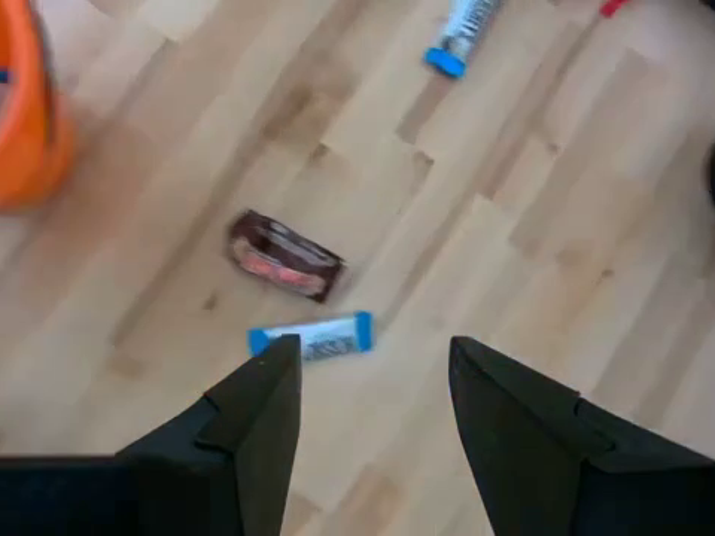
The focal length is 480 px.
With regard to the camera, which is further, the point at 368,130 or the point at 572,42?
the point at 572,42

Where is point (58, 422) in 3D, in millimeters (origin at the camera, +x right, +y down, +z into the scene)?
(-222, 114, 343)

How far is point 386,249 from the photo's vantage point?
39.5cm

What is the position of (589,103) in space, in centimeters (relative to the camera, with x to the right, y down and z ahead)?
(20.5, -14.6, 43.6)

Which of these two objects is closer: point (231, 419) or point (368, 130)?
point (231, 419)

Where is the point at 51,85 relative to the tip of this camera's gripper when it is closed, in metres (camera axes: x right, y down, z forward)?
(-0.180, -0.125, 0.157)

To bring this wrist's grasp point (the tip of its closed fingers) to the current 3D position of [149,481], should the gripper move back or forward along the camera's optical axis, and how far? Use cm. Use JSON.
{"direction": "back", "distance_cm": 7.4}

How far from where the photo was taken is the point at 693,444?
43.4 centimetres

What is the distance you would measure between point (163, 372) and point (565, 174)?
14.64 inches

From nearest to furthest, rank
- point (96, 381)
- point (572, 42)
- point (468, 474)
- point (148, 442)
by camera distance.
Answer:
point (148, 442)
point (96, 381)
point (468, 474)
point (572, 42)

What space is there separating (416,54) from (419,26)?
0.025 m

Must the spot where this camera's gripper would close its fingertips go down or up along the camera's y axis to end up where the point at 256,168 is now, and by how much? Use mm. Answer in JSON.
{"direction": "up", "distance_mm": 99}

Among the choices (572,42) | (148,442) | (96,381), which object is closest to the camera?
(148,442)

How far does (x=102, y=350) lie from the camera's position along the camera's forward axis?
0.352 meters

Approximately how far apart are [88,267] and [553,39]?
1.425ft

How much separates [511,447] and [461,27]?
0.407 meters

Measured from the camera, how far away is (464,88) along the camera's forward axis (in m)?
0.416

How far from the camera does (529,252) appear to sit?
0.417 m

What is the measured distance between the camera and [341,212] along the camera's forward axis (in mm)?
391

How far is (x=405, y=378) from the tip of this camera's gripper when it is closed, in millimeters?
292

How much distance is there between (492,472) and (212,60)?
38.2cm

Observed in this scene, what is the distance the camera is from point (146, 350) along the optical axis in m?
0.357

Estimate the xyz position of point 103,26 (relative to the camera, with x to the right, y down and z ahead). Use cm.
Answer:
(-19.9, -18.9, 36.6)

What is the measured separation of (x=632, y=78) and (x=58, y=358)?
0.537 metres

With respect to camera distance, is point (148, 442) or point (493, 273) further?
point (493, 273)

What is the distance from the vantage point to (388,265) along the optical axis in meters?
0.395

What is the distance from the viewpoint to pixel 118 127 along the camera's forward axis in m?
0.364
